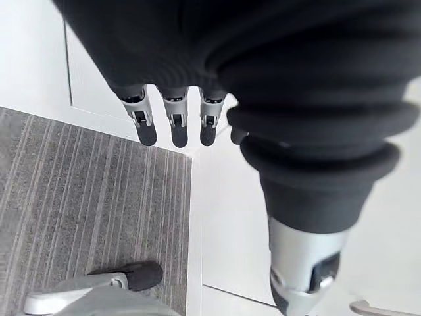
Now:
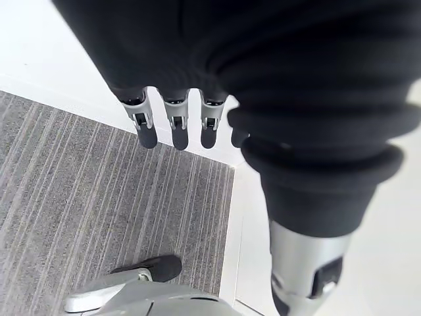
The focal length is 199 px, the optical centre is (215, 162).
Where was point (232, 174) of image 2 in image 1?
[190, 163]
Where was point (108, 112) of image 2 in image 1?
[41, 101]
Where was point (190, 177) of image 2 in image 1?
[145, 169]
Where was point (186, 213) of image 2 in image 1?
[144, 207]
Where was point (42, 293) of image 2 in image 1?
out of view
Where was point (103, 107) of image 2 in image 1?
[34, 95]
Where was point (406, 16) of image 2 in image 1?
on the gripper
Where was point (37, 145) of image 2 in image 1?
out of view
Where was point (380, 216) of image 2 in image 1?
hidden
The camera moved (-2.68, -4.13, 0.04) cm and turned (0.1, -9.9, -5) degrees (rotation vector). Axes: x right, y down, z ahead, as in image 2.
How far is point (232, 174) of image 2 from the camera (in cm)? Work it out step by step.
Same point in image 1: (190, 163)
Lens distortion: small
Corrected for the turn = (190, 163) rotated by (-0.1, 9.9, 5) degrees = (224, 163)
Shift in y = 163 - 174 = -11 px
Pixels from centre = 163 - 162 = 1 px
Depth = (focal length * move down - pixels from centre * move ahead) / shift = (199 * (-4.13) - 1 * 0.04) / (-11) = (-821.87 - 0.04) / (-11) = -821.91 / (-11) = 74.7 cm
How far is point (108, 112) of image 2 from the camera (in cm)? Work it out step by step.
Same point in image 1: (41, 101)
Lens distortion: small
Corrected for the turn = (41, 101) rotated by (-0.1, 9.9, 5) degrees = (99, 97)
Shift in y = 97 - 112 = -15 px
Pixels from centre = 97 - 162 = -65 px
Depth = (focal length * move down - pixels from centre * move ahead) / shift = (199 * (-4.13) - (-65) * 0.04) / (-15) = (-821.87 - (-2.6)) / (-15) = -819.27 / (-15) = 54.6 cm
